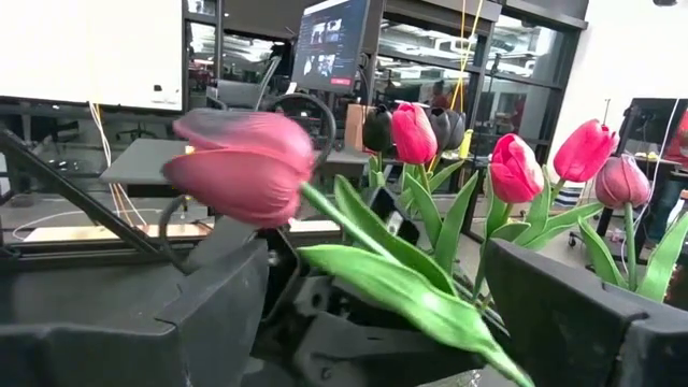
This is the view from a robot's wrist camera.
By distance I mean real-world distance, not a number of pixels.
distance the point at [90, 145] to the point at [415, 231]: 12.3 ft
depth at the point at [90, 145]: 10.1 ft
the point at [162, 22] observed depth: 9.3 ft
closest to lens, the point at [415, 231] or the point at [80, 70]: the point at [415, 231]
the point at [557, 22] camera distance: 14.6 ft
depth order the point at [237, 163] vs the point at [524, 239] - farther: the point at [524, 239]
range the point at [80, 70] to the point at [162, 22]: 2.4 ft
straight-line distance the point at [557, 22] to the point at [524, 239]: 17.5 ft
